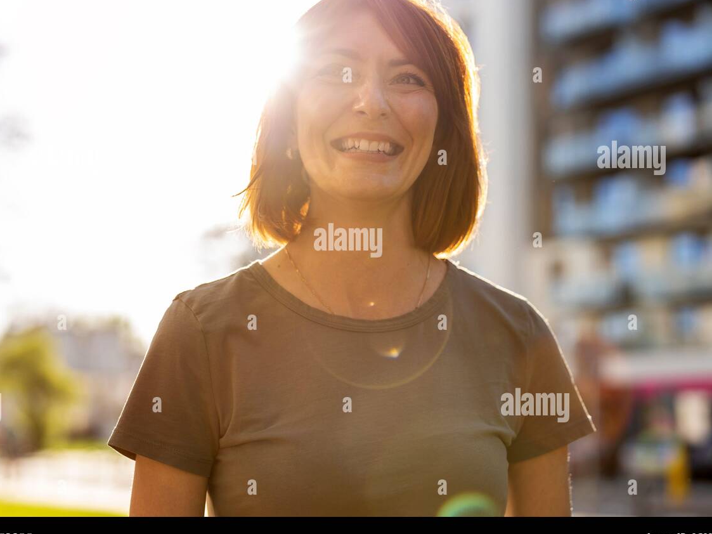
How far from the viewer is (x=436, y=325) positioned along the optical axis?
2158mm

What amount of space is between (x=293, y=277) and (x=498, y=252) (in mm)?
34922

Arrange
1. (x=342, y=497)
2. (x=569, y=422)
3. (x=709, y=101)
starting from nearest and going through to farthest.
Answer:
(x=342, y=497)
(x=569, y=422)
(x=709, y=101)

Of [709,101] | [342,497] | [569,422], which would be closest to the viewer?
[342,497]

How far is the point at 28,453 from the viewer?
54201 mm

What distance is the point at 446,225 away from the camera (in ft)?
7.67

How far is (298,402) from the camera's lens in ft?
6.51

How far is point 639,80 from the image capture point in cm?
3672

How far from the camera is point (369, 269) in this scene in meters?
2.20

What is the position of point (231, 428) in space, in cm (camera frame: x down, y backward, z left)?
(35, -197, 27)

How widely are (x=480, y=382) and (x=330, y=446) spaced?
0.41 meters

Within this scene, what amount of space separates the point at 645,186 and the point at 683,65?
481 centimetres

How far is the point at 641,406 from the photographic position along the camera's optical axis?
111 ft

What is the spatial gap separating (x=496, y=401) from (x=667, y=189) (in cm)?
3505

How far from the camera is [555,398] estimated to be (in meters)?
2.24

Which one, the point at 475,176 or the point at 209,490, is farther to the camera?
the point at 475,176

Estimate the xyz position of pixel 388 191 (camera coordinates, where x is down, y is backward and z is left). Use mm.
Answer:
(-173, -2111, -76)

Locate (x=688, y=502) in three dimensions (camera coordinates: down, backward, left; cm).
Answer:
(549, -2135, -774)

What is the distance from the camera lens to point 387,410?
2002mm

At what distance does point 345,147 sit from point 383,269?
315mm

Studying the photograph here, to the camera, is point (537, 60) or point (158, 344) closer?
point (158, 344)

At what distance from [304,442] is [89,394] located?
253 feet

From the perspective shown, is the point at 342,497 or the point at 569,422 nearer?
the point at 342,497
